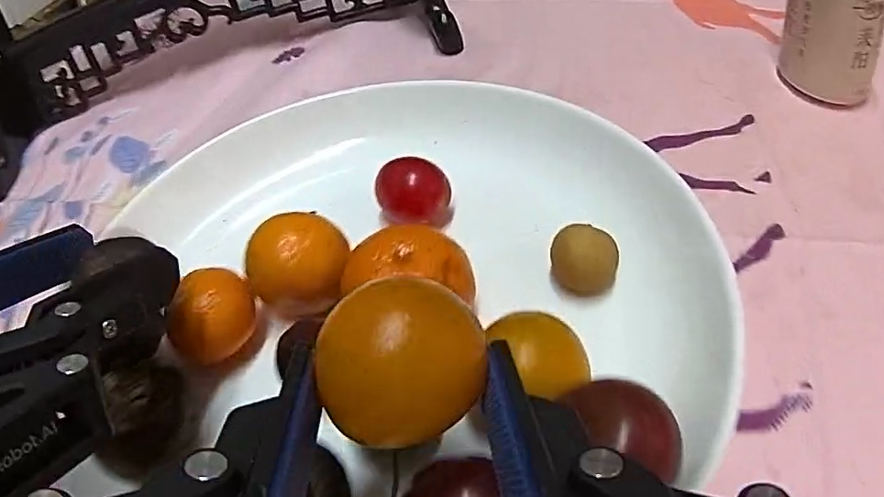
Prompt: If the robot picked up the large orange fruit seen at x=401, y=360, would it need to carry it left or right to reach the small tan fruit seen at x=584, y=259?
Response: right

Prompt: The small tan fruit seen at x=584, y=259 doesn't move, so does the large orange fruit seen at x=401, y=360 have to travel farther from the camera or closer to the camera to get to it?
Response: farther

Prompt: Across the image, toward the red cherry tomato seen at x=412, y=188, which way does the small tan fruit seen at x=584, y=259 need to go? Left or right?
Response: left

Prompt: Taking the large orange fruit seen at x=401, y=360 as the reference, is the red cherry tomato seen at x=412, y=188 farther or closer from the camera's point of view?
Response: farther

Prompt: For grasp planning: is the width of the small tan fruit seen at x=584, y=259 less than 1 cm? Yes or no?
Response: no

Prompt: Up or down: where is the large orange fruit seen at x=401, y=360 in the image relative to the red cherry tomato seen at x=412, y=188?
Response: down

